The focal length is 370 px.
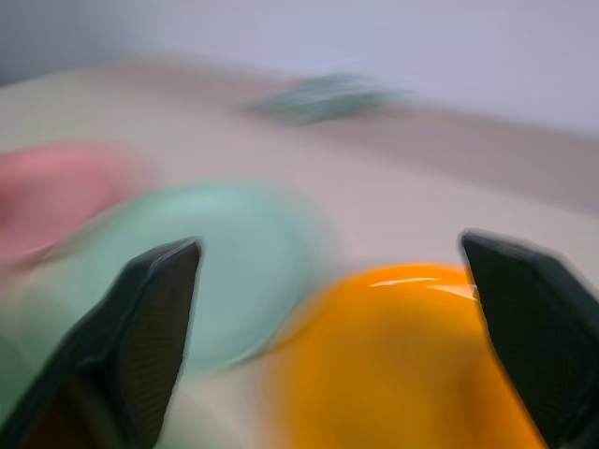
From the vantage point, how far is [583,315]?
0.062 metres

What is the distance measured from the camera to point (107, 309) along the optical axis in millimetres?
63

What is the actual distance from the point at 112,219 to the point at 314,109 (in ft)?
1.040

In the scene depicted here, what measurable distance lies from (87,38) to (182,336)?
40.96 inches

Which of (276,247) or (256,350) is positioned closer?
(256,350)

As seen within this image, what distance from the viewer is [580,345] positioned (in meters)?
0.060

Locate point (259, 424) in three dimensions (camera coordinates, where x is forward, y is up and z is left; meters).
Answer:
(0.206, -0.113, 0.020)

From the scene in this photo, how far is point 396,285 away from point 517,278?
202 mm

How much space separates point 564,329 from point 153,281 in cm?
7.4

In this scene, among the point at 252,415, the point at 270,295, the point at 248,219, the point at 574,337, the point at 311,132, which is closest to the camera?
the point at 574,337

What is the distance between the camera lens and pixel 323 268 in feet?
0.934

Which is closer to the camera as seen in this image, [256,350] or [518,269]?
[518,269]

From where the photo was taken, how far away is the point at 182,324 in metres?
0.084

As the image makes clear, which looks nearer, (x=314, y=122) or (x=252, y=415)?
(x=252, y=415)

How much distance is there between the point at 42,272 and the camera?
0.291 m

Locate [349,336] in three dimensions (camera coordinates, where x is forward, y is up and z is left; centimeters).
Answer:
(24.3, -7.4, -3.6)

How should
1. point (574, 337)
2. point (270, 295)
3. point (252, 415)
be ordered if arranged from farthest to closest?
point (270, 295) → point (252, 415) → point (574, 337)

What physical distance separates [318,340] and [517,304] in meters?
0.174

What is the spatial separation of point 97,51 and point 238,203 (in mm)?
792

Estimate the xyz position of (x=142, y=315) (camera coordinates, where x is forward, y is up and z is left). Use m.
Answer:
(0.064, -0.016, 0.027)

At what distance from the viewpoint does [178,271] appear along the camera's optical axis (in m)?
0.082

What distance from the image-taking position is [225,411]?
0.694 ft

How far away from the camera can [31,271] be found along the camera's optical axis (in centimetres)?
29.0
